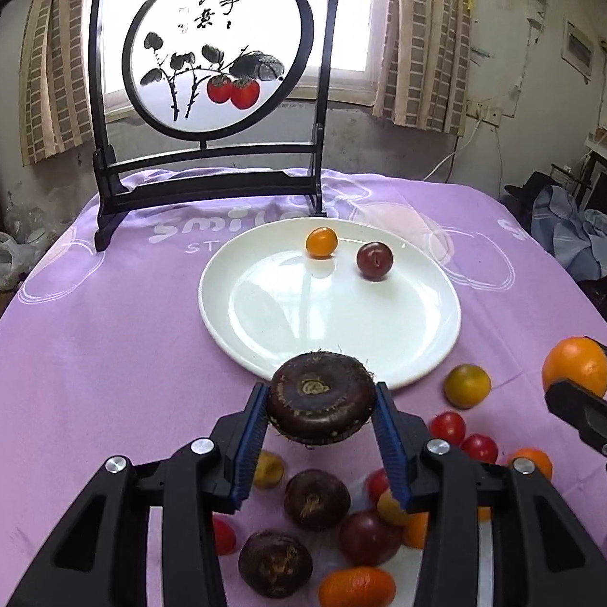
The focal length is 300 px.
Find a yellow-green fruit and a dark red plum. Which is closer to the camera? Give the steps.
Yellow-green fruit: pixel (466, 384), depth ≈ 21.7 cm
Dark red plum: pixel (374, 261), depth ≈ 31.1 cm
Depths: 21.7 < 31.1
Closer to the camera: yellow-green fruit
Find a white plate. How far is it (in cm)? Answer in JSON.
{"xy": [236, 308], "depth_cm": 27.8}
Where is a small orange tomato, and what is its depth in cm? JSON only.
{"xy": [321, 241], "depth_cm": 33.7}
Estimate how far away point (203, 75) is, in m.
0.277
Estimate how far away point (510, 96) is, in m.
0.787
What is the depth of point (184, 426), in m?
0.198
